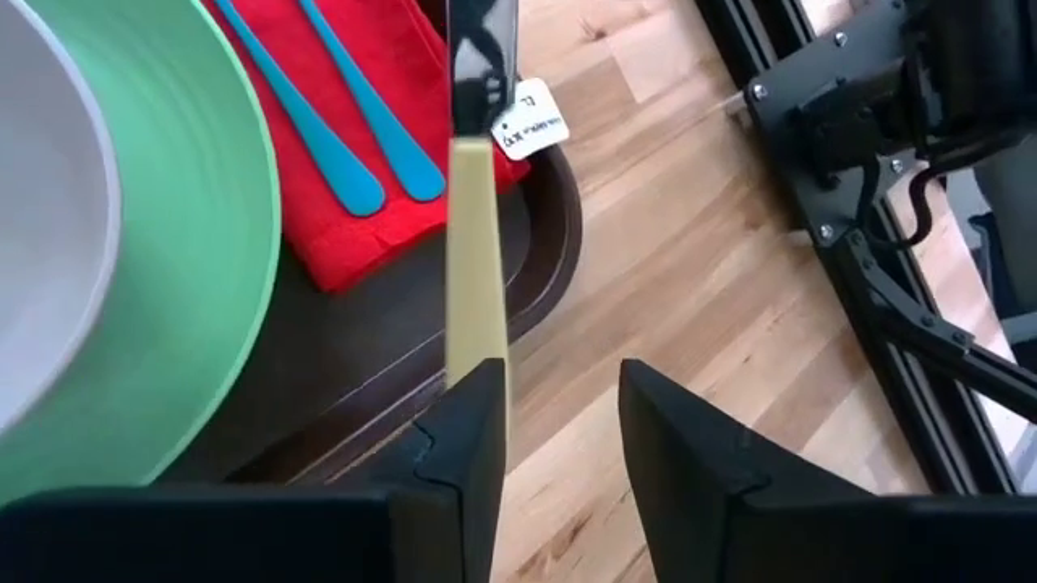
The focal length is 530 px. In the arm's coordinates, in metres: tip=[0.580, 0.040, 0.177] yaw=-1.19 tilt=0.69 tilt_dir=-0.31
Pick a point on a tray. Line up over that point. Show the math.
Tray: at (341, 379)
Spot straight below the gripper: (391, 388)
Gap right in the image ~ -0.022 m
Gap up in the image ~ 0.004 m
Image right, in the arm's axes = (cos(yaw), sin(yaw)) = (cos(-1.19), sin(-1.19)) = (0.372, -0.928)
Image up, in the arm's axes = (-sin(yaw), cos(yaw)) = (0.928, 0.372)
Move = gap right * image right + gap up * image up = -0.022 * (0.372, -0.928) + 0.004 * (0.928, 0.372) = (-0.004, 0.022) m
New position = tip + move = (0.580, 0.040) + (-0.004, 0.022) = (0.576, 0.062) m
Distance to move = sqrt((-0.004)**2 + 0.022**2) = 0.022 m
Lined up before the move (within 0.02 m)? 0.022 >= 0.02, so no
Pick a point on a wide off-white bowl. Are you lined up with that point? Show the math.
Wide off-white bowl: at (59, 177)
Spot straight below the gripper: (391, 388)
Gap right in the image ~ -0.126 m
Gap up in the image ~ 0.074 m
Image right, in the arm's axes = (cos(yaw), sin(yaw)) = (cos(-1.19), sin(-1.19)) = (0.372, -0.928)
Image up, in the arm's axes = (-sin(yaw), cos(yaw)) = (0.928, 0.372)
Move = gap right * image right + gap up * image up = -0.126 * (0.372, -0.928) + 0.074 * (0.928, 0.372) = (0.022, 0.144) m
New position = tip + move = (0.580, 0.040) + (0.022, 0.144) = (0.602, 0.184) m
Distance to move = sqrt(0.022**2 + 0.144**2) = 0.146 m
Lined up (within 0.02 m)? 0.146 >= 0.02, so no
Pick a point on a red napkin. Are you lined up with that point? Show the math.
Red napkin: at (344, 243)
Spot straight below the gripper: (391, 388)
Gap right in the image ~ -0.026 m
Gap up in the image ~ 0.064 m
Image right, in the arm's axes = (cos(yaw), sin(yaw)) = (cos(-1.19), sin(-1.19)) = (0.372, -0.928)
Image up, in the arm's axes = (-sin(yaw), cos(yaw)) = (0.928, 0.372)
Move = gap right * image right + gap up * image up = -0.026 * (0.372, -0.928) + 0.064 * (0.928, 0.372) = (0.050, 0.048) m
New position = tip + move = (0.580, 0.040) + (0.050, 0.048) = (0.630, 0.088) m
Distance to move = sqrt(0.050**2 + 0.048**2) = 0.069 m
Lined up (within 0.02 m)? 0.069 >= 0.02, so no
